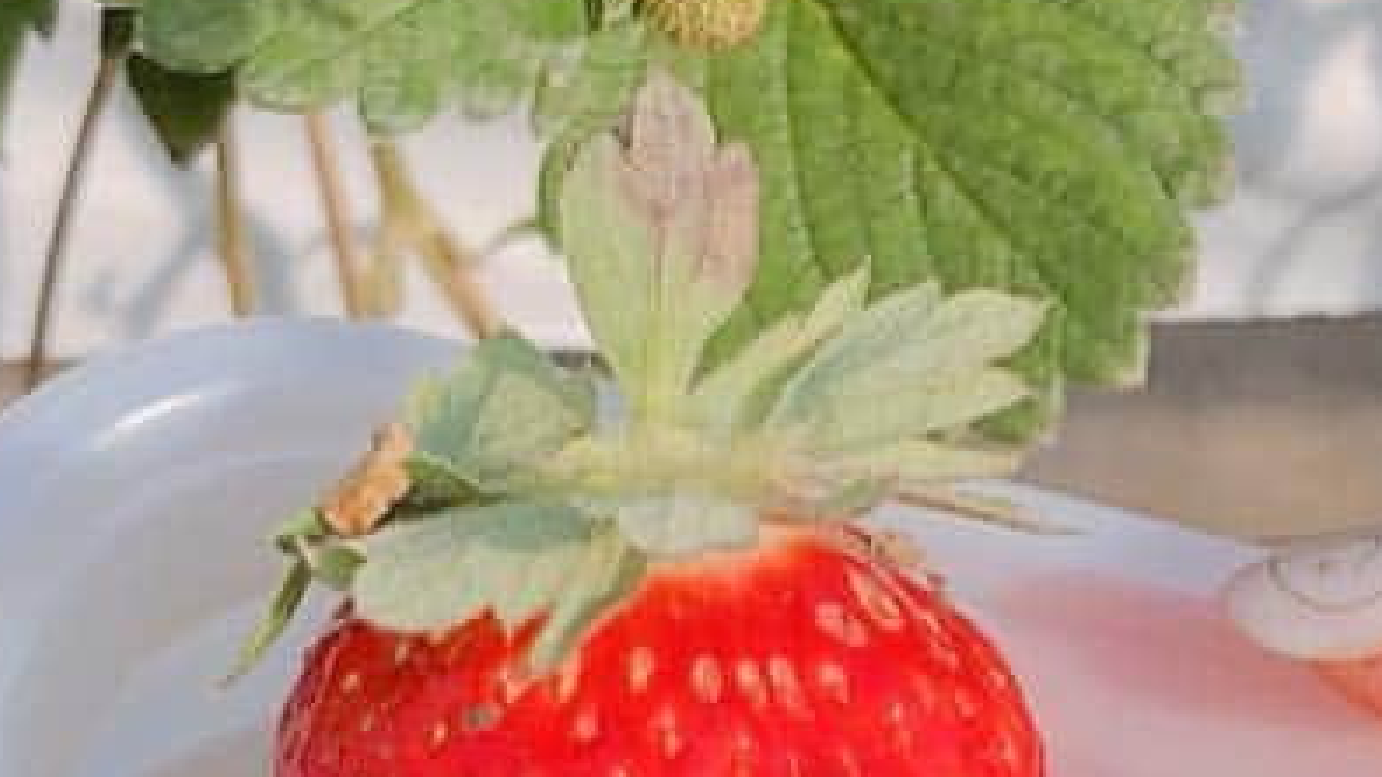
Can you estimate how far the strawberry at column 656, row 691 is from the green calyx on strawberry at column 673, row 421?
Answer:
Approximately 0.015 meters
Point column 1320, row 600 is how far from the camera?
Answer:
Approximately 0.369 meters
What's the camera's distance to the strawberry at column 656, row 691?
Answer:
Approximately 0.344 meters
